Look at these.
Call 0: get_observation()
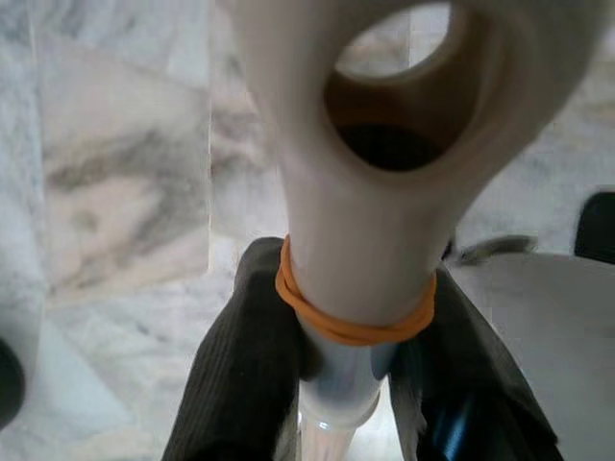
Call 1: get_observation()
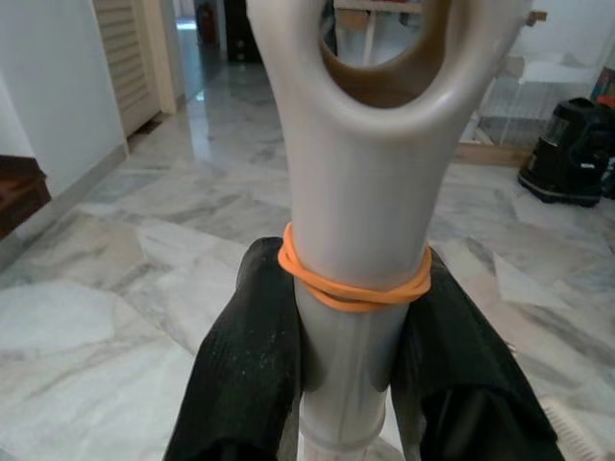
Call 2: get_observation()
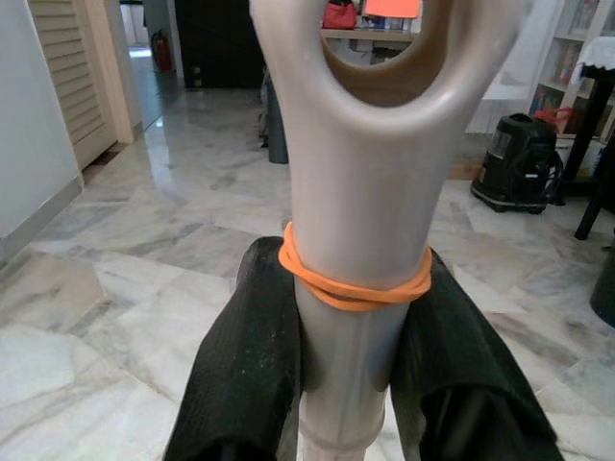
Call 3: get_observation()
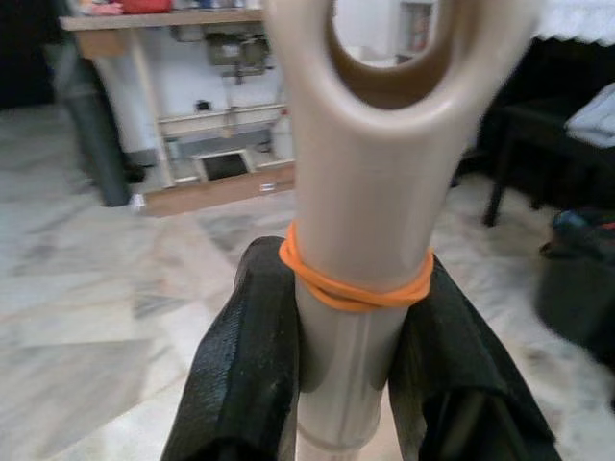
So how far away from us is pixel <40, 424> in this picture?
87.5 centimetres
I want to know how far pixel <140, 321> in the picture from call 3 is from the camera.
111.4 centimetres
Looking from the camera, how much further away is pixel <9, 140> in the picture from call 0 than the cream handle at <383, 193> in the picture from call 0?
67.3 centimetres
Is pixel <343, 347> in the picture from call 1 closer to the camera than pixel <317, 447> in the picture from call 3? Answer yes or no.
Yes
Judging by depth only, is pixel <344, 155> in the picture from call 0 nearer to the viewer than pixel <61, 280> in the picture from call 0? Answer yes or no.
Yes
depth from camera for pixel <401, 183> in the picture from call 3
6.4 centimetres
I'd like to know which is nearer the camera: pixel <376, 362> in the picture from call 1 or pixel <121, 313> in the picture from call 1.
Pixel <376, 362> in the picture from call 1
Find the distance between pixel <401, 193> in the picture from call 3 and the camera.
6.4 centimetres
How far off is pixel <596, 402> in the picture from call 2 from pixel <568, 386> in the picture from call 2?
6.3 centimetres
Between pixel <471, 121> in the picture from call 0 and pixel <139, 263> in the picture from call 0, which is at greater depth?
Pixel <139, 263> in the picture from call 0
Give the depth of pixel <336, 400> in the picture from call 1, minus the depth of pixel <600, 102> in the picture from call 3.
-95.1 centimetres
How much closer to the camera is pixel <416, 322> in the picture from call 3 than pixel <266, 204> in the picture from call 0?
58.2 centimetres
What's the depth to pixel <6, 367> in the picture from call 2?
102.6 centimetres
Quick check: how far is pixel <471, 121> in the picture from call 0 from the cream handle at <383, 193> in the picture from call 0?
2.0 centimetres
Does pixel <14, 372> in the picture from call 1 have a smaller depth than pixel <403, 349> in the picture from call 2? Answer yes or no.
No
